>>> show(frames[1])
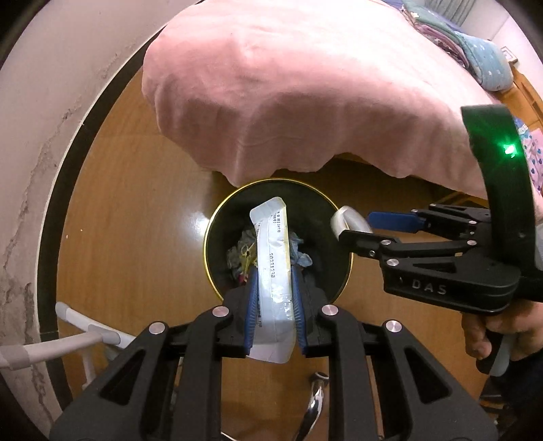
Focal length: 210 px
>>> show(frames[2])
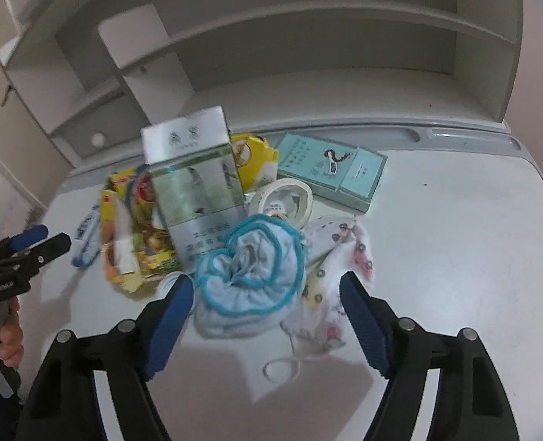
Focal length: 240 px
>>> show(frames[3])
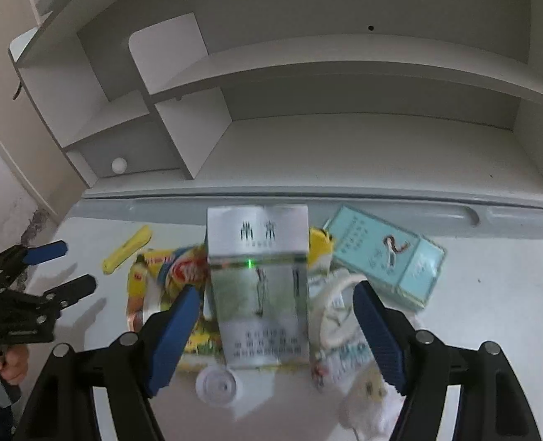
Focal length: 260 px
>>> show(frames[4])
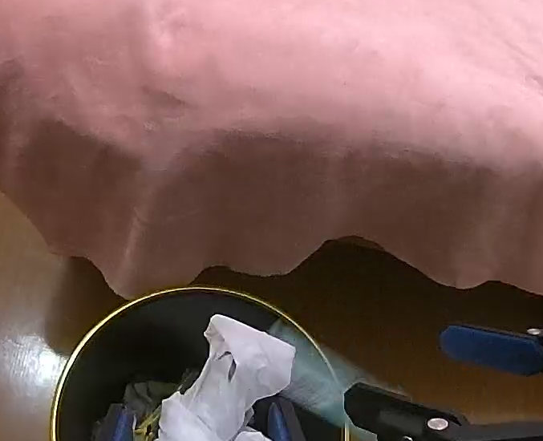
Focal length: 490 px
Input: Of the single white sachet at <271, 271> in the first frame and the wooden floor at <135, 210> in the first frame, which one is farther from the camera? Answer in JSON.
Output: {"result": "wooden floor"}
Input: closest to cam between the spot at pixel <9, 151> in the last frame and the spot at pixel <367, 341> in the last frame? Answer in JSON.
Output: {"result": "spot at pixel <9, 151> in the last frame"}
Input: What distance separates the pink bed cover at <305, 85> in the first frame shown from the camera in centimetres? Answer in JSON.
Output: {"result_cm": 20.9}
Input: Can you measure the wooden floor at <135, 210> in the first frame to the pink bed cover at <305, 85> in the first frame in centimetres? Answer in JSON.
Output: {"result_cm": 56.4}
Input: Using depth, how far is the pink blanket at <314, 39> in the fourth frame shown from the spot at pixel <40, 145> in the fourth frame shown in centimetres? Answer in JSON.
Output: {"result_cm": 21.3}
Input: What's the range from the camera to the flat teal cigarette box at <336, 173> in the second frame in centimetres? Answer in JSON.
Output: {"result_cm": 18.1}
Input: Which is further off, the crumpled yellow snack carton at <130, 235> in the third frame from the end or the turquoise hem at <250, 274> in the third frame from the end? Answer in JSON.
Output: {"result": "crumpled yellow snack carton"}
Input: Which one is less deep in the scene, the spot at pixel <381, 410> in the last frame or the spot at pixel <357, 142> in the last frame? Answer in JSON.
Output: {"result": "spot at pixel <381, 410> in the last frame"}
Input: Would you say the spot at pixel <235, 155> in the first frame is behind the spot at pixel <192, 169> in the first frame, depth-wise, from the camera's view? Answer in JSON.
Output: {"result": false}
